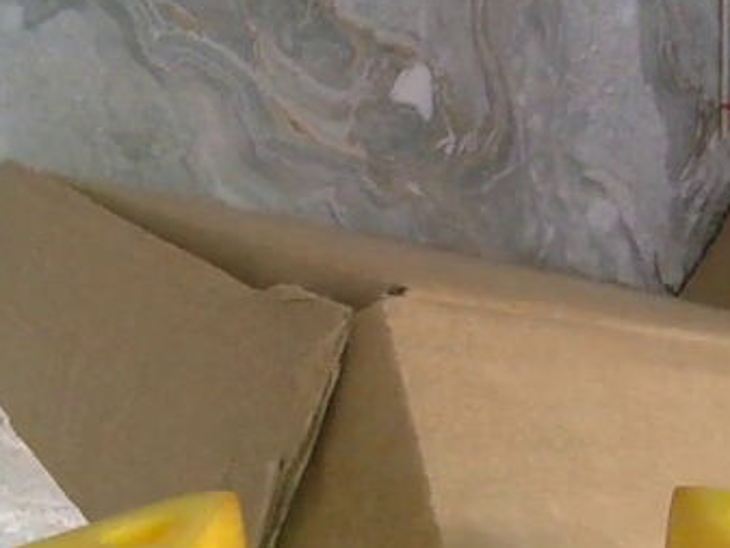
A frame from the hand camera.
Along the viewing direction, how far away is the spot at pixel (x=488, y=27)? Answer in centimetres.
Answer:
About 32.3 cm.
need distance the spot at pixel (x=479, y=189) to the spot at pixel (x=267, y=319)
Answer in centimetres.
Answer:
About 22.9 cm.
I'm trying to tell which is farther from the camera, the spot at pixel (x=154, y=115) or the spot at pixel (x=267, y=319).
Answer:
The spot at pixel (x=154, y=115).
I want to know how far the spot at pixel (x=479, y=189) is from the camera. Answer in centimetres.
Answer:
About 34.2 cm.
